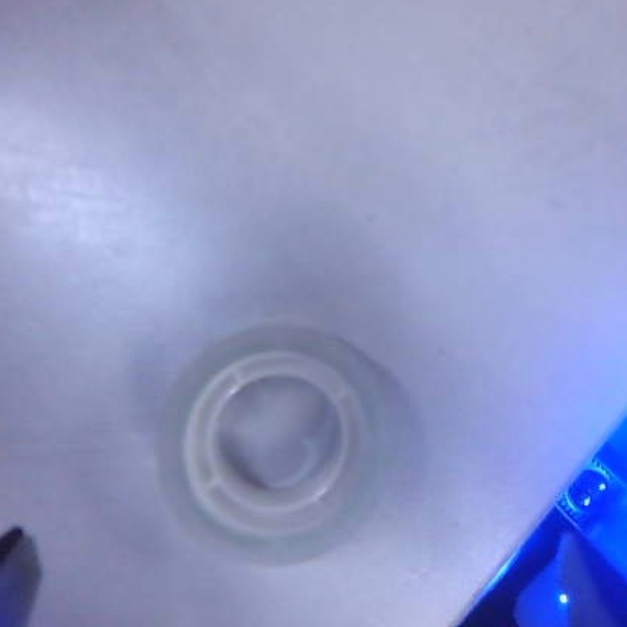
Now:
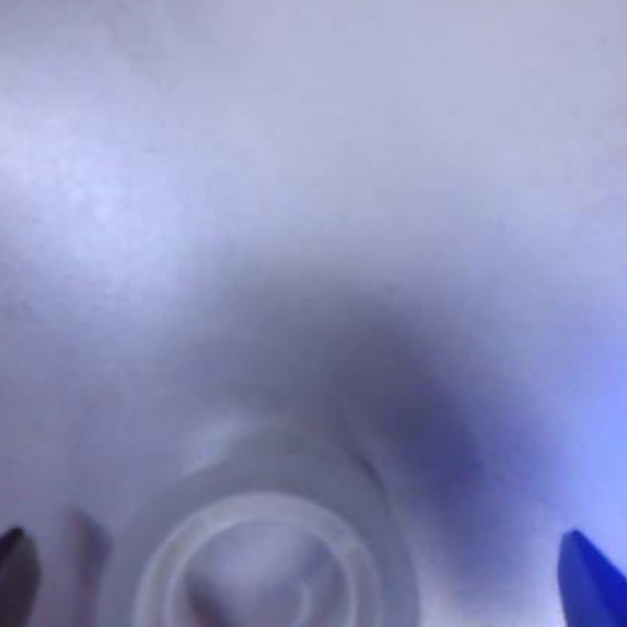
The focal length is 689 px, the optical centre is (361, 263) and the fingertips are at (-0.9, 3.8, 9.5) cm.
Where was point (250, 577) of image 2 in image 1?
[267, 439]
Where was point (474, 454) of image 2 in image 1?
[425, 339]
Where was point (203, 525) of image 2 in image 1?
[233, 380]
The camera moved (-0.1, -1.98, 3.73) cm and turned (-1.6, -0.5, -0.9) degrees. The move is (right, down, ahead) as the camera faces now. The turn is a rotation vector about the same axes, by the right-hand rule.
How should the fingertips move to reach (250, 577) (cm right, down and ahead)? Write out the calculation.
In image 1: (267, 439)
Lens distortion: small
With the camera's turn undone = (267, 439) rotated by (1.6, 0.5, 0.9) degrees = (271, 417)
Disparity in y = 417 - 577 = -160 px
Pixels from centre = 417 - 263 = 154 px
Depth = (focal length * move down - pixels from centre * move ahead) / disparity = (689 * (-1.98) - 154 * 3.73) / (-160) = (-1364.22 - 574.42) / (-160) = -1938.64 / (-160) = 12.1 cm
Right of the camera = (x - centre x) * depth / focal length = (250 - 361) * 12.1 / 689 = -1.9 cm
Down from the camera = (y - centre y) * depth / focal length = (577 - 263) * 12.1 / 689 = 5.5 cm
Offset = (right, down, depth) - fingertips = (-1.9, 5.5, 12.1) - (-0.9, 3.8, 9.5) = (-1.0, 1.7, 2.6) cm
Between the fingers? no
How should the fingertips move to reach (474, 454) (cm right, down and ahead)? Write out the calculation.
In image 1: (425, 339)
Lens distortion: small
With the camera's turn undone = (425, 339) rotated by (1.6, 0.5, 0.9) degrees = (430, 321)
Disparity in y = 321 - 454 = -133 px
Pixels from centre = 321 - 263 = 58 px
Depth = (focal length * move down - pixels from centre * move ahead) / disparity = (689 * (-1.98) - 58 * 3.73) / (-133) = (-1364.22 - 216.34) / (-133) = -1580.56 / (-133) = 11.9 cm
Right of the camera = (x - centre x) * depth / focal length = (474 - 361) * 11.9 / 689 = 2.0 cm
Down from the camera = (y - centre y) * depth / focal length = (454 - 263) * 11.9 / 689 = 3.3 cm
Offset = (right, down, depth) - fingertips = (2.0, 3.3, 11.9) - (-0.9, 3.8, 9.5) = (2.9, -0.5, 2.4) cm
Between the fingers? no
